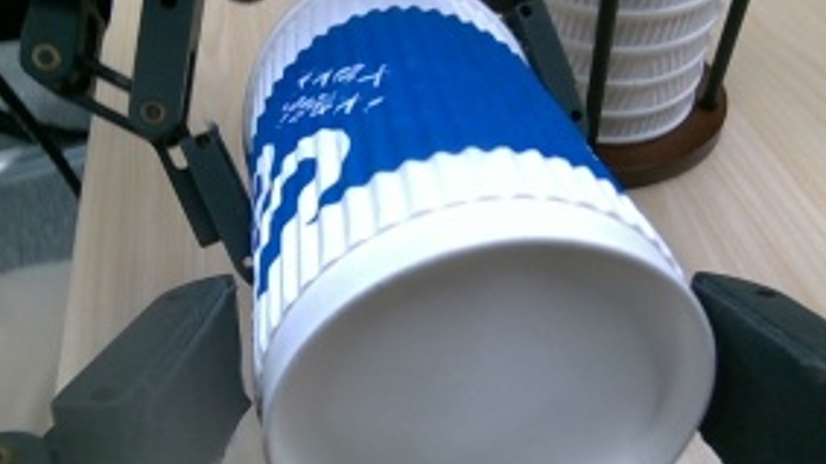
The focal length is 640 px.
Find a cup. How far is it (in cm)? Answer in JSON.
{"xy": [480, 339], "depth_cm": 8.1}
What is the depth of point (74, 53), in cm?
12.7
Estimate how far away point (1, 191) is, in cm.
135.1
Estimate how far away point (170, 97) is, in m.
0.131
